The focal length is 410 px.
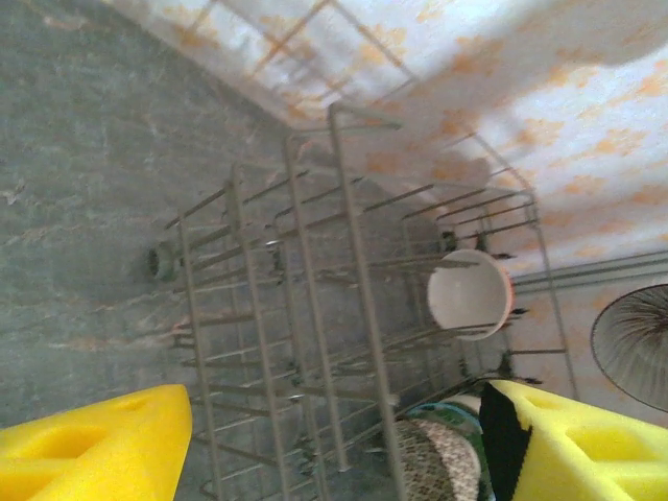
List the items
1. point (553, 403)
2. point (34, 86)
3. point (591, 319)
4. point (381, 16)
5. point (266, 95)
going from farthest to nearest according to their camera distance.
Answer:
point (591, 319)
point (266, 95)
point (381, 16)
point (34, 86)
point (553, 403)

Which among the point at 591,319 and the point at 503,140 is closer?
the point at 503,140

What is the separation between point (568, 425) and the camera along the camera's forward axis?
0.228ft

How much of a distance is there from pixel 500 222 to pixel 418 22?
40.2cm

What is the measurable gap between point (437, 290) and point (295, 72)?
34.0 centimetres

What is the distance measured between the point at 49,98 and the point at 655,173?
2.237 ft

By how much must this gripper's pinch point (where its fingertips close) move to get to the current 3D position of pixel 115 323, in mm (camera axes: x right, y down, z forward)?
(-178, 24, 243)

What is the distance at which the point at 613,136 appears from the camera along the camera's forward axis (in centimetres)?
47.5

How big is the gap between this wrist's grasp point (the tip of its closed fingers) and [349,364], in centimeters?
42.1

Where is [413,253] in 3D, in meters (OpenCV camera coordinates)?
(0.132, 0.003, 0.641)

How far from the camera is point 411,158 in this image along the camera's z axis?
21.98 inches

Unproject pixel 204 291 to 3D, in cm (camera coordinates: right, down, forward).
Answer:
(-12.0, 3.9, 39.3)

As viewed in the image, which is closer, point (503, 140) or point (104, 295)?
point (104, 295)

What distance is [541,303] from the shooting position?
84.9cm

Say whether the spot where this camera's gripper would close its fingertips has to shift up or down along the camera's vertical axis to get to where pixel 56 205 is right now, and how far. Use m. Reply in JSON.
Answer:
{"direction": "up", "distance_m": 0.072}

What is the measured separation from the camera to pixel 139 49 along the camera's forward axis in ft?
1.32

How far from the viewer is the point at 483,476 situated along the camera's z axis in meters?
0.42

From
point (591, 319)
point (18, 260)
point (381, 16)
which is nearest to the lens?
point (18, 260)

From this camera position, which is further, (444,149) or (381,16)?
(444,149)

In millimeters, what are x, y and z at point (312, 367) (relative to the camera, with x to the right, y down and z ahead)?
(-18, 131, 463)

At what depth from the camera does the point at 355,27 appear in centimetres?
38.9

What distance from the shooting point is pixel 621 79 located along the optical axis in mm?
405

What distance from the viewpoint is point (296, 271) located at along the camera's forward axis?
1.555 feet

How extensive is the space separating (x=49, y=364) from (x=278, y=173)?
29.8 centimetres

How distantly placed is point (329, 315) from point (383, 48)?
0.981 feet

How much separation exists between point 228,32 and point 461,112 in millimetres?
269

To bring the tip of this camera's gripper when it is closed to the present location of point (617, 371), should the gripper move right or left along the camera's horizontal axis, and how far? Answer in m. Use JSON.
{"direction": "right", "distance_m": 0.228}
